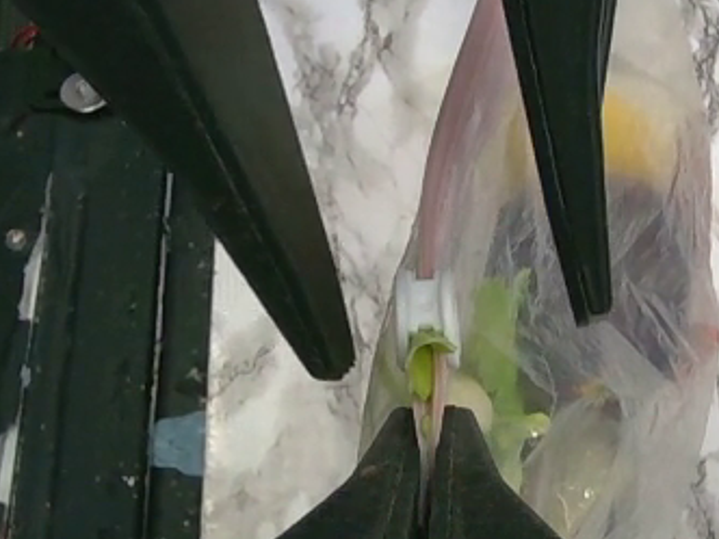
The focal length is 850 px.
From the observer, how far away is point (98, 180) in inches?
20.23

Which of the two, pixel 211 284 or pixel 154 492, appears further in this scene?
pixel 211 284

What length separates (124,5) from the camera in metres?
0.102

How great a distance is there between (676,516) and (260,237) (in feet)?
1.169

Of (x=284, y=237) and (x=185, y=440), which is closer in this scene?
(x=284, y=237)

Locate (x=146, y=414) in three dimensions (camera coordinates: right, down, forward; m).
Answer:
(-0.109, 0.075, 0.453)

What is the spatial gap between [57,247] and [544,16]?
1.431 ft

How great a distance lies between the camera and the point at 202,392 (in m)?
0.458

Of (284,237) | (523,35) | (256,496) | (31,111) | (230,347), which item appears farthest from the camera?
(31,111)

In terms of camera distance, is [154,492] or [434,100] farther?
[434,100]

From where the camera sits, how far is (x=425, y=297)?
129mm

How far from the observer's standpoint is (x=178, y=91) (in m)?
0.107

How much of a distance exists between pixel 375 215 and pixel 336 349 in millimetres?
366

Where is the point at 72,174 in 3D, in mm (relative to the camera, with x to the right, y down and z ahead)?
(-162, -54, 515)

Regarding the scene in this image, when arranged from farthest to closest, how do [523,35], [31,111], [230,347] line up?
1. [31,111]
2. [230,347]
3. [523,35]

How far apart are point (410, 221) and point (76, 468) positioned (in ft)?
0.714

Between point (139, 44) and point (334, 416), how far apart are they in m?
0.352

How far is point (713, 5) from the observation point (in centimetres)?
55.6

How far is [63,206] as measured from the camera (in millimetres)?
505

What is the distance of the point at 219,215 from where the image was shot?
0.116m

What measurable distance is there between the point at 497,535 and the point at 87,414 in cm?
39.7

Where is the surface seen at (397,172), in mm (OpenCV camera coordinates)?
(23, -57, 506)

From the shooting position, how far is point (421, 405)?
0.126 meters
